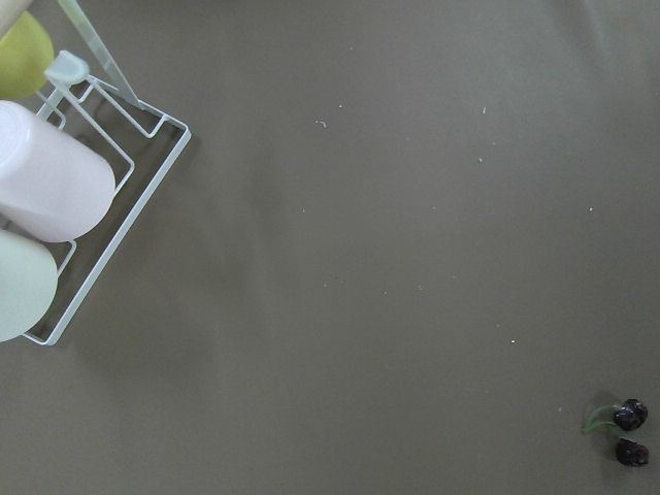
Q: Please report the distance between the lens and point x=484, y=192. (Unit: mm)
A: about 464 mm
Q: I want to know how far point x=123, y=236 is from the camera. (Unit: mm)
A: about 431 mm
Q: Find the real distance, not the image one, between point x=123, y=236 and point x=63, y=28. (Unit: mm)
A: about 228 mm
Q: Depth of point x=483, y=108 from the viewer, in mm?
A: about 486 mm
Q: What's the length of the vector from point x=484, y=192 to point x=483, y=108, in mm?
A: about 90 mm
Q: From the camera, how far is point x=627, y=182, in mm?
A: about 476 mm
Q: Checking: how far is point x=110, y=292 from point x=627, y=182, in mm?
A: about 502 mm
